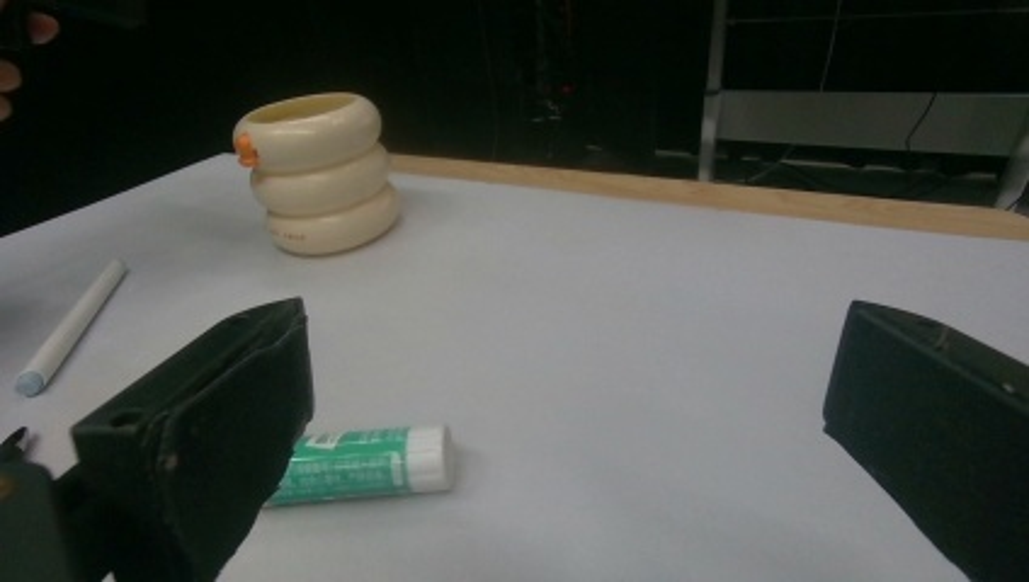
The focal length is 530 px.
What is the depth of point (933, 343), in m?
0.070
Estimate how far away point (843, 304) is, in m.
0.282
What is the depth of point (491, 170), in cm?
56.7
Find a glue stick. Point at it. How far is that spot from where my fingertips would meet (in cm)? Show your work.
Where the fingertips would meet: at (555, 321), depth: about 11.2 cm
Glue stick: at (365, 464), depth: about 19.9 cm
Ahead = object depth - fingertip depth = 19.9 - 11.2 = 8.7 cm
Right of the fingertips: about -6.5 cm
Down from the fingertips: about 5.9 cm
Distance = sqrt(ahead^2 + right^2 + down^2) = sqrt(8.7^2 + (-6.5)^2 + 5.9^2) = 12.4 cm
